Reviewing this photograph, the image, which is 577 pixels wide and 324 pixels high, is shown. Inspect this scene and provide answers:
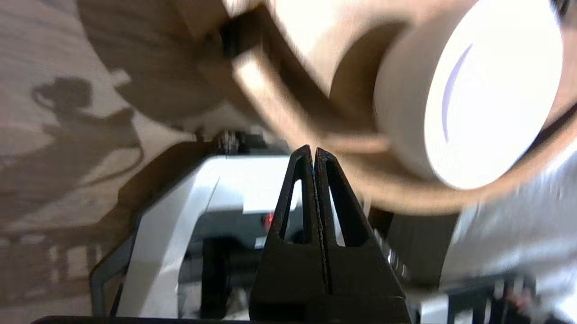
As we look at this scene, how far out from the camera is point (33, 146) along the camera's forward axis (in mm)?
600

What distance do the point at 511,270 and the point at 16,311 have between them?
1031 mm

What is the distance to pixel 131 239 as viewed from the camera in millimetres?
494

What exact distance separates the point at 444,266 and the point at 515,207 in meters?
0.207

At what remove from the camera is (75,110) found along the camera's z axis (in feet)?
2.008

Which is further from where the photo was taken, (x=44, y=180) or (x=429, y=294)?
(x=44, y=180)

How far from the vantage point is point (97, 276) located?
493 mm

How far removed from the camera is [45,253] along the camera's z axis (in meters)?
0.655

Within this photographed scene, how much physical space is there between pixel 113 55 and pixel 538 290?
924mm

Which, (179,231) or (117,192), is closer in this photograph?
(179,231)

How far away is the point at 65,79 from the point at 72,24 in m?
0.110

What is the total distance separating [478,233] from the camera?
61.0cm

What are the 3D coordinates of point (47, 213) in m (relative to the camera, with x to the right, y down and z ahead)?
(-0.530, 0.106, 0.638)

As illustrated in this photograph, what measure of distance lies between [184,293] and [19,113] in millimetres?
485

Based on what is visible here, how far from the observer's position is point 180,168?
0.722 metres

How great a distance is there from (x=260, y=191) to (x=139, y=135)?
13.15 inches

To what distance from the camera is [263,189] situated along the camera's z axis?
1.813 ft

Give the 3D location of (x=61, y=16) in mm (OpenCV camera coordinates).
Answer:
(-443, -291, 567)

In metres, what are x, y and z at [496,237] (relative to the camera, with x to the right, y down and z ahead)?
(0.413, 0.143, 0.577)

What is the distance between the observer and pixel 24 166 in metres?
0.602

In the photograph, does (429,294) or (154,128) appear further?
(154,128)
